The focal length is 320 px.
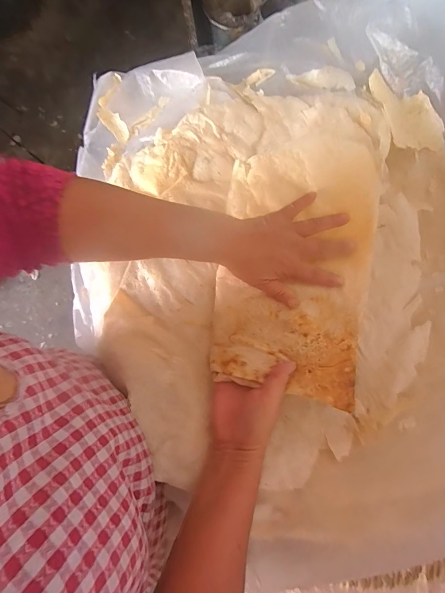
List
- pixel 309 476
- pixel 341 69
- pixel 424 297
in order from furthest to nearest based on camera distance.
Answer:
pixel 341 69 → pixel 424 297 → pixel 309 476

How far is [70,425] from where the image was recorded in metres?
0.263

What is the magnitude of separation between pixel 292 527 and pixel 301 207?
37.3 centimetres

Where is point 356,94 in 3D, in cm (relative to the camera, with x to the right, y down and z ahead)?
(20.4, -30.7, 46.8)

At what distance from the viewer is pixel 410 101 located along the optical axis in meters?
0.447

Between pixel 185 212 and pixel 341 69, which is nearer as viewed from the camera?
pixel 185 212

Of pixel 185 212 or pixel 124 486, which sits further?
pixel 185 212

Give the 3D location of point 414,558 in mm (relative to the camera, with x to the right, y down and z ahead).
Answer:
(204, 277, 330)

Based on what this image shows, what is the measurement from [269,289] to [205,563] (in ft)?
0.860

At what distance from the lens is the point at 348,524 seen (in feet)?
1.188

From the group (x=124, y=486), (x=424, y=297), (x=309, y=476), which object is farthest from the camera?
(x=424, y=297)

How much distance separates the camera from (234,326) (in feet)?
1.321

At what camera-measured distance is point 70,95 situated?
157.2 cm

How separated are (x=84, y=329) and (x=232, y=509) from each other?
32.3 cm

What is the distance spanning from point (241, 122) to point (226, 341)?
318 mm

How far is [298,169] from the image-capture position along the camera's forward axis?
394mm

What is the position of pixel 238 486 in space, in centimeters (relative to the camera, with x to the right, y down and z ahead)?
(1.7, 18.5, 31.5)

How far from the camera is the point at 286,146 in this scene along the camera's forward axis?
1.331 feet

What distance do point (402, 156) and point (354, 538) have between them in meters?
0.500

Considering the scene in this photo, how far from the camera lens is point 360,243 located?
1.217ft

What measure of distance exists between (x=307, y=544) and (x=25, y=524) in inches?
11.89

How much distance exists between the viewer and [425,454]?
0.367 m

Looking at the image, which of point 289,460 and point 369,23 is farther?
point 369,23
